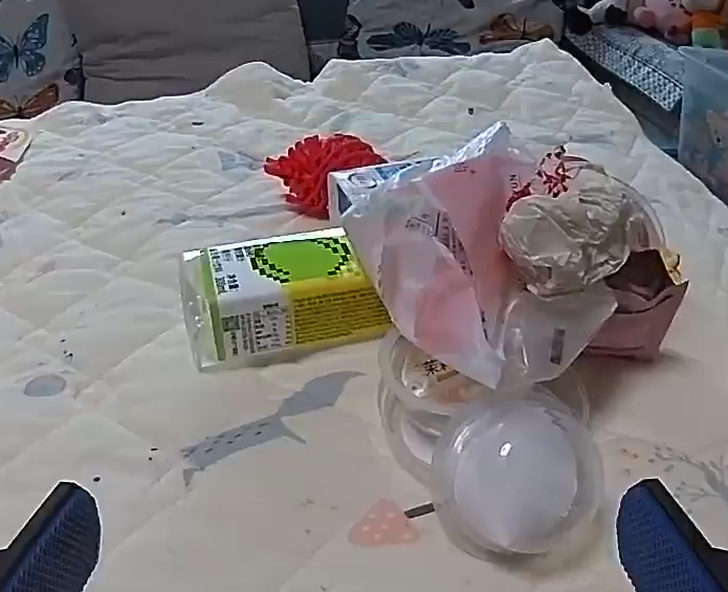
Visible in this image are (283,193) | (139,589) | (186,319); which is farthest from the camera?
(283,193)

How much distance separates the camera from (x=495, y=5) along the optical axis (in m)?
1.574

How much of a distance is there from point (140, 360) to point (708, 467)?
28.6 centimetres

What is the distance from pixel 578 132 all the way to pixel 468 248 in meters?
0.386

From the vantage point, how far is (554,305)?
0.250m

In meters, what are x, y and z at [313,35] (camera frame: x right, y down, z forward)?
(-0.133, -0.701, 1.635)

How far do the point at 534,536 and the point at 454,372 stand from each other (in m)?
0.072

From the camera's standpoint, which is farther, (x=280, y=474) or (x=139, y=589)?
(x=280, y=474)

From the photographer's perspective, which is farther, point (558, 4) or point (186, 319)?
point (558, 4)

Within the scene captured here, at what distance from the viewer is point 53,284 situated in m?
0.385

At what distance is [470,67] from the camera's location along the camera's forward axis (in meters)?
0.687

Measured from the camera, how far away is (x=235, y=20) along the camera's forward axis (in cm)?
149.7

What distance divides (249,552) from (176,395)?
0.098m

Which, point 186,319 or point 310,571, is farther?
point 186,319

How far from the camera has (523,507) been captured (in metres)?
0.229

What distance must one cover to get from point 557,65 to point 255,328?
21.60 inches

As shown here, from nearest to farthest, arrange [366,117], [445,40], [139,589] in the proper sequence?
1. [139,589]
2. [366,117]
3. [445,40]

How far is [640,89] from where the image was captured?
1.397m

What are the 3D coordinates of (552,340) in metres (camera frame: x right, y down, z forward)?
(0.075, 0.017, 0.248)

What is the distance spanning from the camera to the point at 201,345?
31.5 centimetres

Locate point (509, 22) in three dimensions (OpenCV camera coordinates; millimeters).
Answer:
(389, -728, 1582)

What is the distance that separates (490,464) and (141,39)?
5.122ft

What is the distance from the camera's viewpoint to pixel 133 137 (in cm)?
56.6
